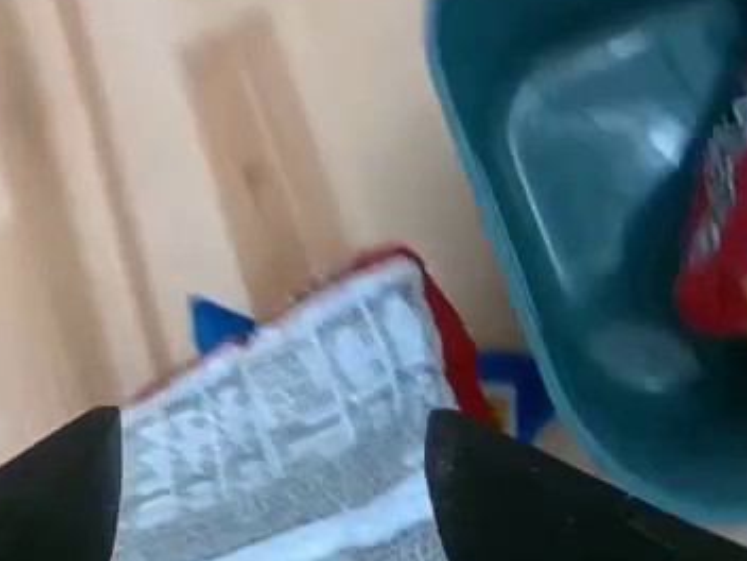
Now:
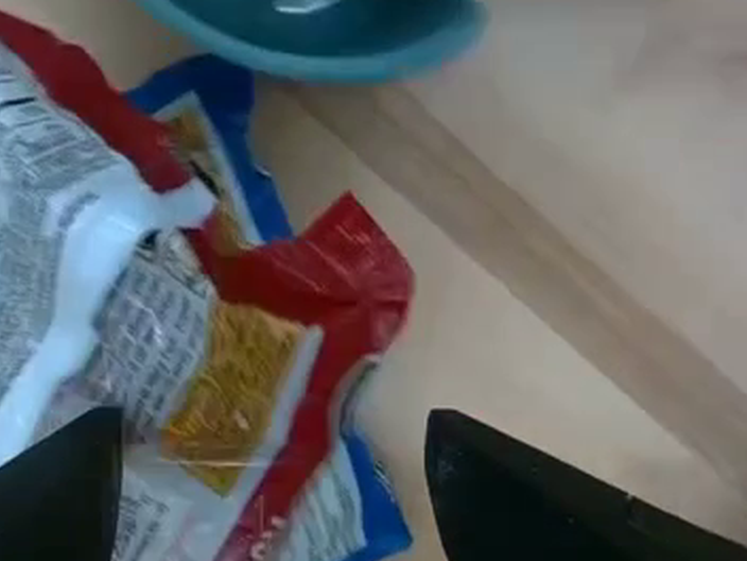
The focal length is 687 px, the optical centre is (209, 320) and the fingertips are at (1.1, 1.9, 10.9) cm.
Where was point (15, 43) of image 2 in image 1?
[440, 322]
